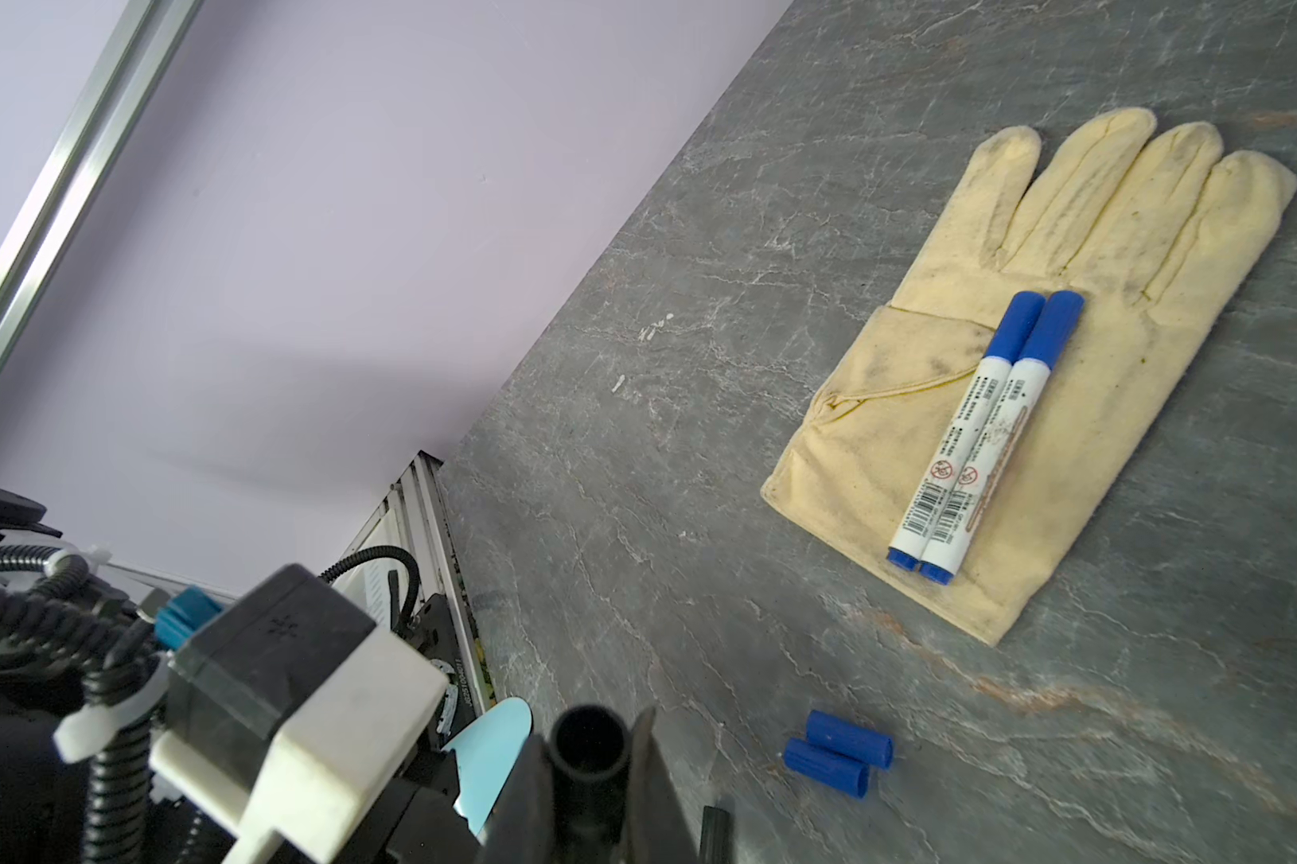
### Estimate the real-world distance between the pen seen at (938,479) and the cream glove seen at (1140,227). Report lengths in centimetres.
13.6 cm

### The cream glove less wide than 8.2 cm? True or false?
false

### Camera-to-cream glove range in centimetres?
24.0 cm

### the depth at the pen seen at (938,479) in centimetres?
25.0 cm

